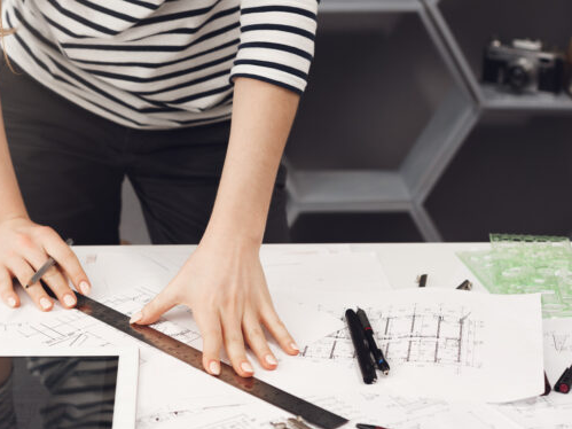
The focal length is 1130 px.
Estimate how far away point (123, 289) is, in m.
1.110
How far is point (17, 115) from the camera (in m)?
1.345
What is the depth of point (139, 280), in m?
1.129
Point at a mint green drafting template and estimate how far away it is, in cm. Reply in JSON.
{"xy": [541, 274], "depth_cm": 112.1}
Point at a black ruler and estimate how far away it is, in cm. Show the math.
Location: (196, 363)
Endpoints: (77, 301), (341, 424)
Span in pixels = √((341 - 77)² + (424 - 301)²) = 291 px
Actual span ≈ 24.8 cm
Distance = focal length · actual span / span in pixels = 1130 · 24.8 / 291 = 96.3 cm
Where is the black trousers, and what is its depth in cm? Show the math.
Location: (100, 163)
Endpoints: (8, 133), (286, 225)
Span in pixels = √((286 - 8)² + (225 - 133)²) = 293 px
Actual span ≈ 34.6 cm
Distance = focal length · actual span / span in pixels = 1130 · 34.6 / 293 = 133.4 cm
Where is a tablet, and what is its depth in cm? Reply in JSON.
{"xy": [21, 422], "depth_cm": 86.9}
